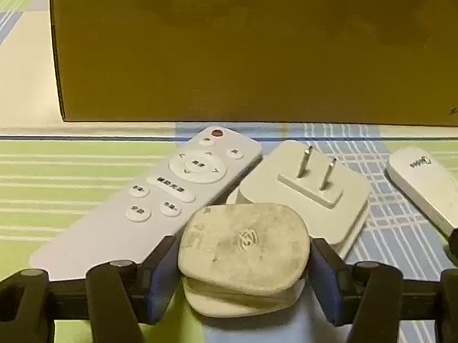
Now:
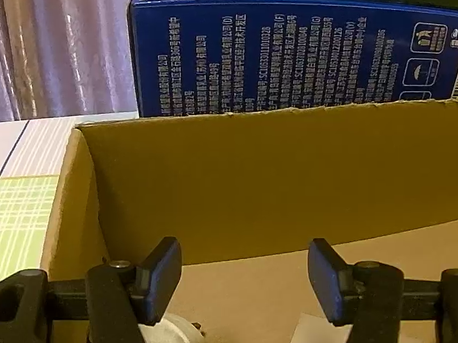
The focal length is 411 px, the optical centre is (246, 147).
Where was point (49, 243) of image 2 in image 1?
out of view
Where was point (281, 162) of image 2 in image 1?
out of view
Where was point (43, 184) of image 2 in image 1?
out of view
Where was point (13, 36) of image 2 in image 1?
out of view
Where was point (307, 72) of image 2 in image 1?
out of view
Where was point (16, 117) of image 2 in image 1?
out of view
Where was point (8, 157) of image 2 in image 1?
out of view
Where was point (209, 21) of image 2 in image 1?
out of view
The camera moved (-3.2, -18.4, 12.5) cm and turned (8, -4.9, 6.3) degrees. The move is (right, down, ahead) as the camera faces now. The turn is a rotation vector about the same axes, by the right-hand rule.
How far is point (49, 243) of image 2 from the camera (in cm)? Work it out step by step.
In image 1: out of view, so can't triangulate
Depth ~ 14.7 cm
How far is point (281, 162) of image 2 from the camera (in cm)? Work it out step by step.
In image 1: out of view, so can't triangulate
Depth ~ 25.4 cm
